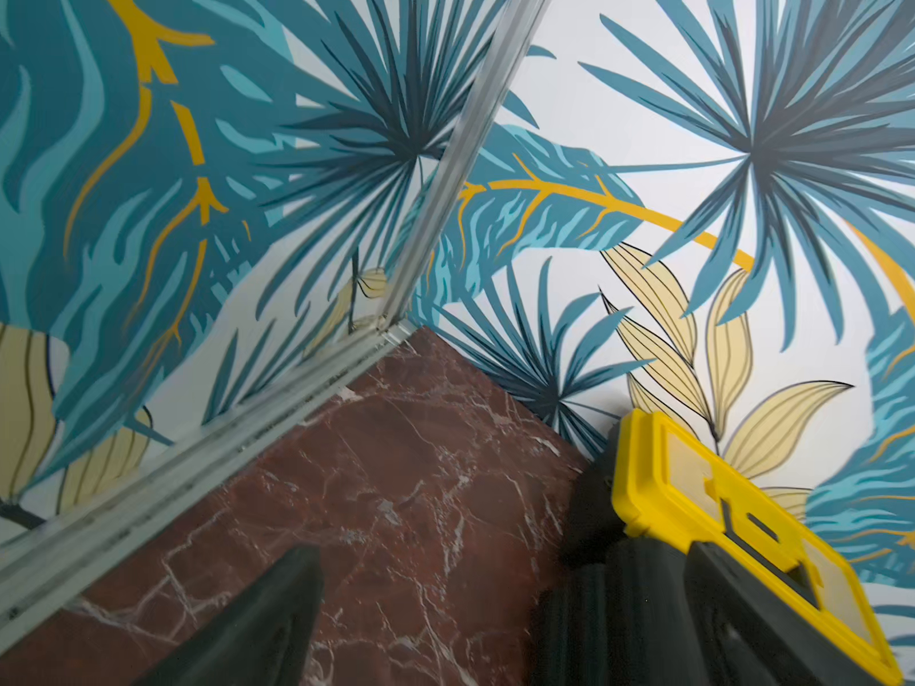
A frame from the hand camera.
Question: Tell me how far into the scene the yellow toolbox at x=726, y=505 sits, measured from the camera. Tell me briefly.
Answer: Roughly 440 mm.

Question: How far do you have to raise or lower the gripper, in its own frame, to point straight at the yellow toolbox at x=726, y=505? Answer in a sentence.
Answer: The gripper should go 268 mm down.

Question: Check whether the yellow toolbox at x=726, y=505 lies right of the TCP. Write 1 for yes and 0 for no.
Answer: 1

